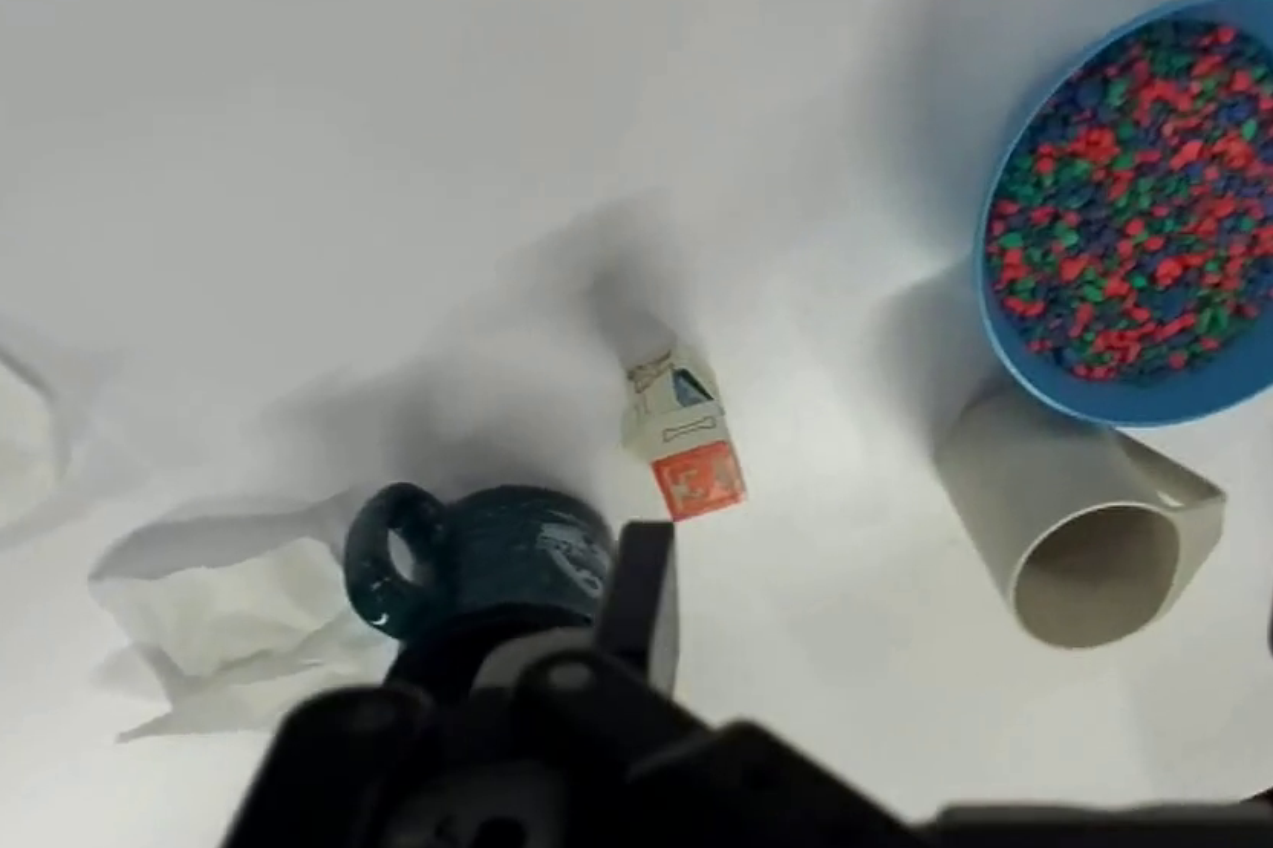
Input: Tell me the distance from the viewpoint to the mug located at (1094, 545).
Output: Measured from the camera, the mug located at (1094, 545) is 522 millimetres away.
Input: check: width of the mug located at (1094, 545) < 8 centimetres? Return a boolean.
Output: false
